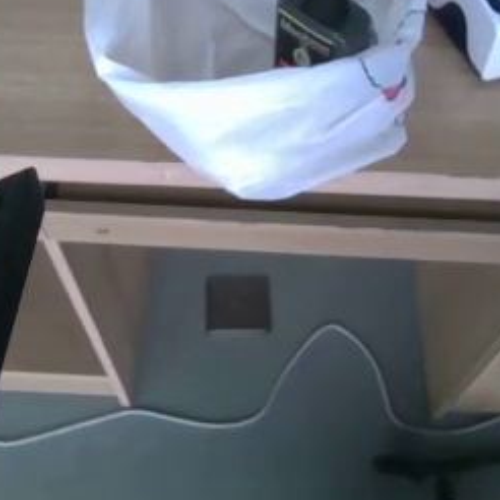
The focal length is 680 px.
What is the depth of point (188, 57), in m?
0.54
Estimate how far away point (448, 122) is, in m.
0.52
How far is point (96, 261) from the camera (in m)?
0.82
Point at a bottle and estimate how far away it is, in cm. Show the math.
Location: (324, 21)
Opposite edges: (277, 8), (362, 8)
Size in pixels = 362 - 277 = 85 px
Physical size ≈ 5.6 cm
Depth = focal length × physical size / size in pixels = 680 × 5.6 / 85 = 44.8 cm
